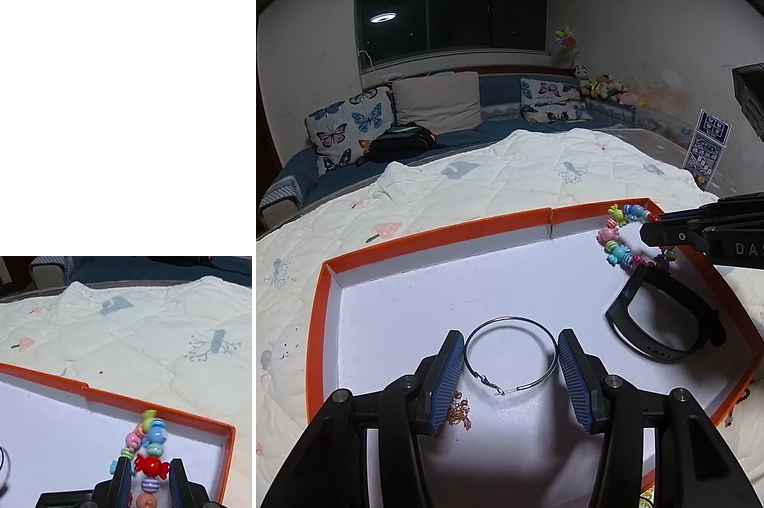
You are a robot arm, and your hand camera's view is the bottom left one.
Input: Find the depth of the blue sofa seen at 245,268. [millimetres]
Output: approx. 1117 millimetres
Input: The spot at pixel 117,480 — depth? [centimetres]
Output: approx. 9.2 centimetres
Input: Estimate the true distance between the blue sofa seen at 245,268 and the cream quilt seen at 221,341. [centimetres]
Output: approx. 127.1 centimetres
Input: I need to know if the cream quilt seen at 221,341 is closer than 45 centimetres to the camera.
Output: yes
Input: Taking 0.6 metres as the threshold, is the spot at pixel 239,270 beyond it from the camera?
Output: yes
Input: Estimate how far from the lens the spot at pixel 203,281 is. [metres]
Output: approx. 0.297 metres
